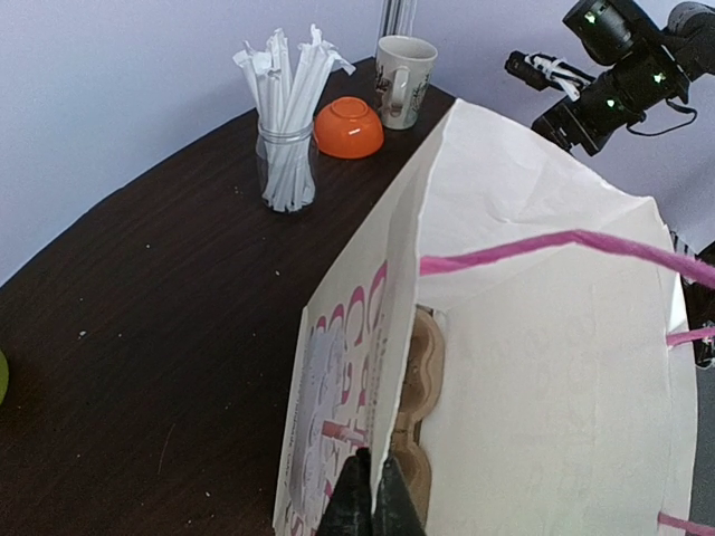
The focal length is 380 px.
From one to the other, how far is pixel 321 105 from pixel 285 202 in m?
0.26

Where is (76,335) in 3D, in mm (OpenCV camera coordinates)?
(-344, 67, 347)

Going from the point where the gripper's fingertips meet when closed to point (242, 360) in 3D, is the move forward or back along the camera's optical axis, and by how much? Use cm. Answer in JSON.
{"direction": "forward", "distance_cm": 27.3}

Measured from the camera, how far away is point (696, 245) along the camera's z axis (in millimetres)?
541

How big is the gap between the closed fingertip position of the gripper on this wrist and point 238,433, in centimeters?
28.2

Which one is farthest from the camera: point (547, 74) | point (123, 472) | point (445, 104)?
point (445, 104)

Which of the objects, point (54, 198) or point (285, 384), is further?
point (54, 198)

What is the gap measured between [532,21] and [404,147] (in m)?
0.35

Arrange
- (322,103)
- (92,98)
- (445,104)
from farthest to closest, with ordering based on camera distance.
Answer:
(445,104)
(322,103)
(92,98)

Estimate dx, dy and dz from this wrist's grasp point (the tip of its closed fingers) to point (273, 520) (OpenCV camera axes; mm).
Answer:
(-88, 169, 194)

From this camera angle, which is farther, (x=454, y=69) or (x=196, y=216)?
(x=454, y=69)

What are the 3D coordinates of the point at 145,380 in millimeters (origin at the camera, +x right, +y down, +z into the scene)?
(-234, 107, 338)

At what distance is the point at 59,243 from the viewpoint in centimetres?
40.5

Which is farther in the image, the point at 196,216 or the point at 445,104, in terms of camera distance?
the point at 445,104

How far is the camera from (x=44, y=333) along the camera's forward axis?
13.36 inches

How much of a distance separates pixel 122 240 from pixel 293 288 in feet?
0.81

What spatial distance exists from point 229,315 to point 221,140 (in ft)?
1.02

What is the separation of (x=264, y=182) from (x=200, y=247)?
11.2cm

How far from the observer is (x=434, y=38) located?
677 mm

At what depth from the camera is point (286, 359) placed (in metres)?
0.37

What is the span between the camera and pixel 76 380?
32.1cm

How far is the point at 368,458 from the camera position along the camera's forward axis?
0.09m

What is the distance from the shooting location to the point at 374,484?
0.07 meters

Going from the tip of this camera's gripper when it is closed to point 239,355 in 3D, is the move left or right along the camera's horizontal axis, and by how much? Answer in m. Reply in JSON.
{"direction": "left", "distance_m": 0.134}

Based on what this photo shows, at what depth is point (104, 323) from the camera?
0.36 metres

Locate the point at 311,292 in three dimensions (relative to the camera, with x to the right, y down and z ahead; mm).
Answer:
(-64, 15, 416)

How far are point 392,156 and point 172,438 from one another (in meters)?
0.48
